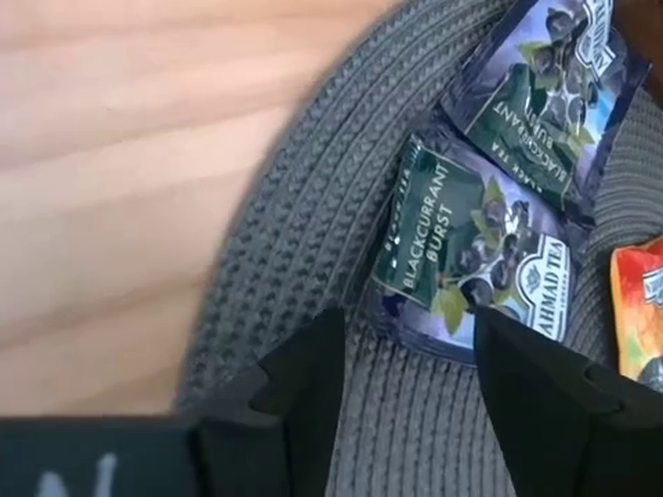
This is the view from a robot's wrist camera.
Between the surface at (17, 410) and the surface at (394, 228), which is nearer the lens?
The surface at (17, 410)

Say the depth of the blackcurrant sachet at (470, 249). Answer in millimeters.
119 mm

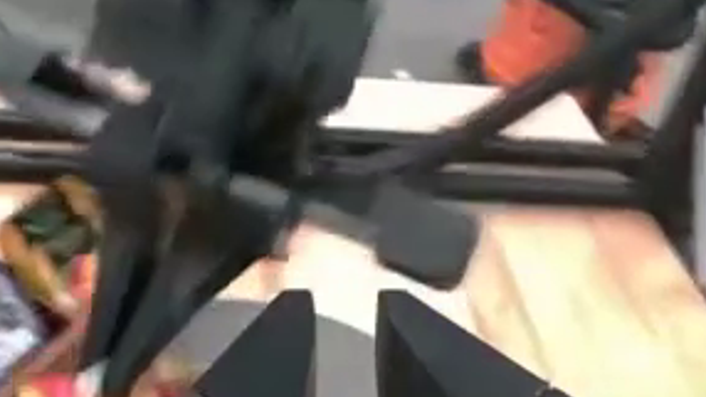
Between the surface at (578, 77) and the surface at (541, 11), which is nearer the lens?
The surface at (578, 77)

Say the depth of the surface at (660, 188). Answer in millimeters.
690 mm

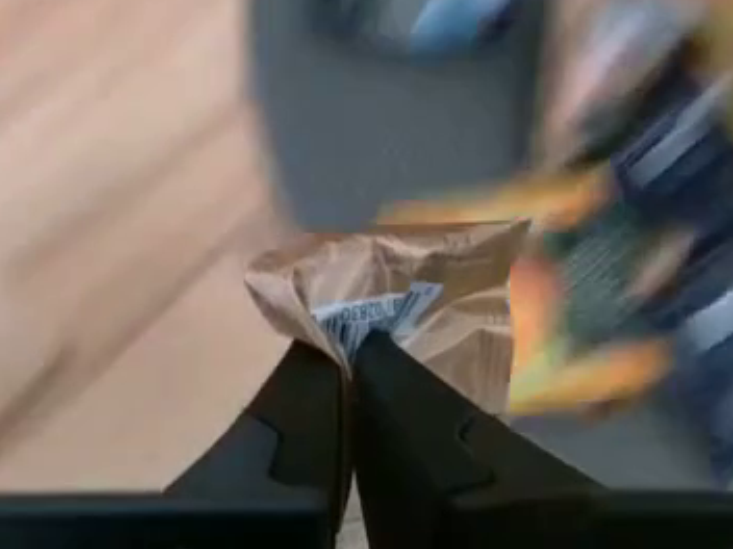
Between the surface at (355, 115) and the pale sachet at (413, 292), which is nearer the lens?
The pale sachet at (413, 292)

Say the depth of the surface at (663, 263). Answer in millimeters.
240 mm

